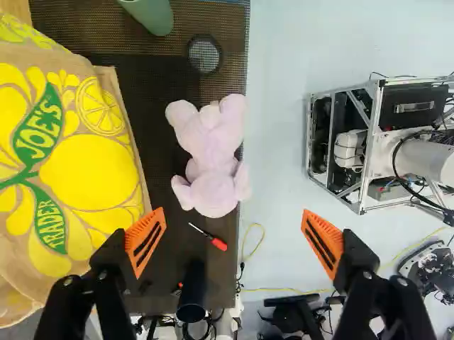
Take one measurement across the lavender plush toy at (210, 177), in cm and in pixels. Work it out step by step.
True span ≈ 23.3 cm
Opposite edges: (205, 106), (214, 218)
Span in pixels = √((214 - 205)² + (218 - 106)²) = 112 px
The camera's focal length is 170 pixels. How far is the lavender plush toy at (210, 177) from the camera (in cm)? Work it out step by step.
Distance = focal length × true span / span in pixels = 170 × 23.3 / 112 = 35.4 cm
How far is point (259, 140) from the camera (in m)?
1.133
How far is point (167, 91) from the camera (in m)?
0.429
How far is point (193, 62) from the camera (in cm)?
41.1
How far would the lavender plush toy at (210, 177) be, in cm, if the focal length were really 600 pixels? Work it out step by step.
Distance = focal length × true span / span in pixels = 600 × 23.3 / 112 = 124.8 cm
